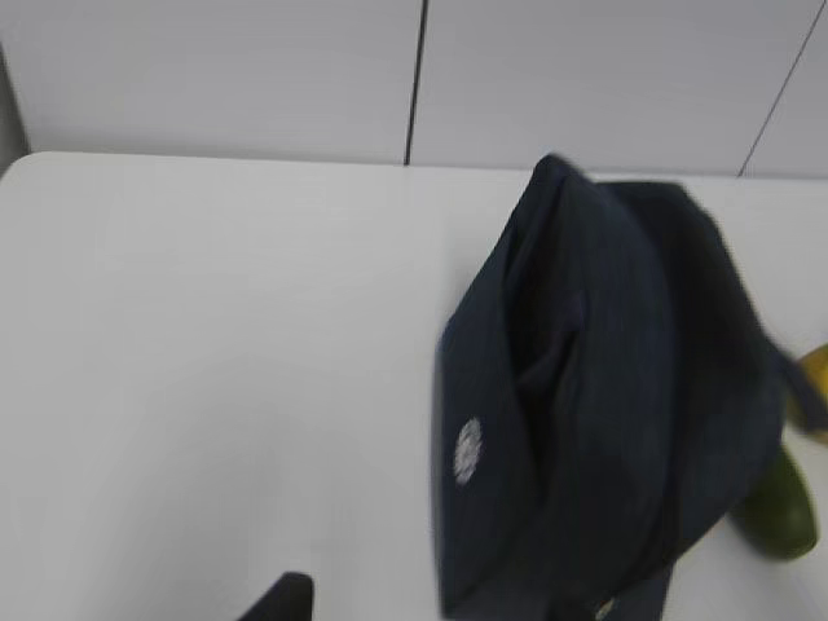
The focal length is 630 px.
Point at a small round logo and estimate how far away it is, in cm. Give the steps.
Position in the image: (470, 440)
Endpoints: (459, 484), (476, 417)
Apparent size = sqrt((476 - 459)^2 + (484 - 417)^2) = 69 px
Physical size: about 4.3 cm
Distance from the camera = focal length * physical size / apparent size = 630 * 4.3 / 69 = 39.3 cm
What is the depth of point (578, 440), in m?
0.297
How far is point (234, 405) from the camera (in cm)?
47.0
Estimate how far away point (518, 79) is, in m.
0.662
